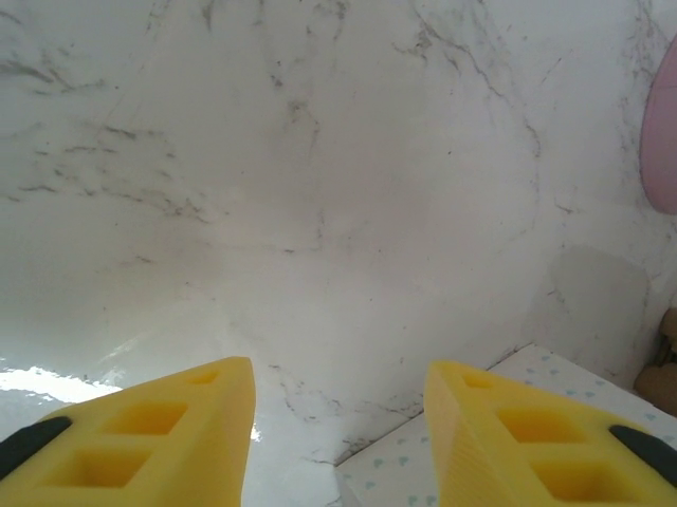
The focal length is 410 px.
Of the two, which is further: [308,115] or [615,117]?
[615,117]

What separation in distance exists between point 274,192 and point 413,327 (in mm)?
76

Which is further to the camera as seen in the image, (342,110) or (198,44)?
(342,110)

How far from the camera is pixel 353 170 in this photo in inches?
4.96

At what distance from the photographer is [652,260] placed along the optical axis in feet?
0.767

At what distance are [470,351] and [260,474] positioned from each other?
96 mm

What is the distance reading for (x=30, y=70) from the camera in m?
0.084

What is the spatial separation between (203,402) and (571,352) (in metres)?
0.210

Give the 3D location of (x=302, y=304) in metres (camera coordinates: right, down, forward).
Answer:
(-0.011, 0.016, 0.130)

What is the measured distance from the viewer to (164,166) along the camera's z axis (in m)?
0.101

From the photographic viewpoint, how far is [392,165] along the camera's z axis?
5.21 inches

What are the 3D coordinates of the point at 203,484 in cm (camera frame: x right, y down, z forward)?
(-2.1, 3.7, 6.4)

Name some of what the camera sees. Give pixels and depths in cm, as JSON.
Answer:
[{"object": "bag", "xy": [423, 470], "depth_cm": 14.4}]

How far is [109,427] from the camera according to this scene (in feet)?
0.209

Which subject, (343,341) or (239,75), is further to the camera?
(343,341)

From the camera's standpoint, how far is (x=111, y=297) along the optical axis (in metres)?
0.103

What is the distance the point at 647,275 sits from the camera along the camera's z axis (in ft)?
0.772

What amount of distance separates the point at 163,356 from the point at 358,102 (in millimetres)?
91
